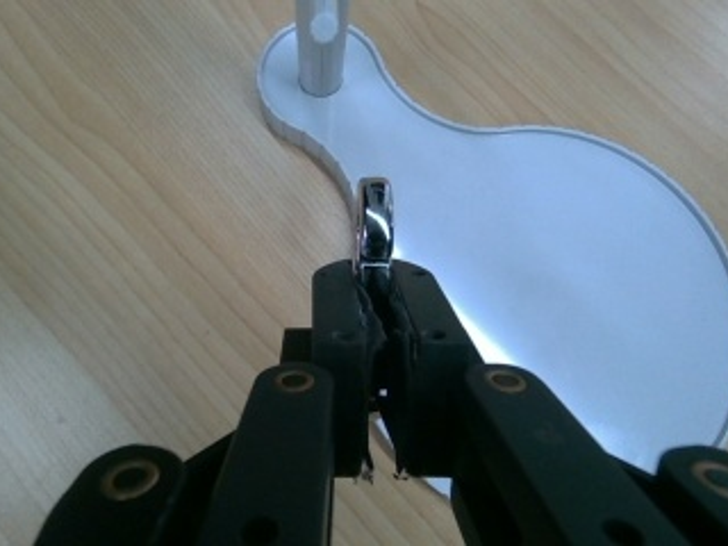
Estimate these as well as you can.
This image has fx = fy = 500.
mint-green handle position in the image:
not in this picture
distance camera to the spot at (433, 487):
20.8 cm
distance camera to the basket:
not visible
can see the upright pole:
yes
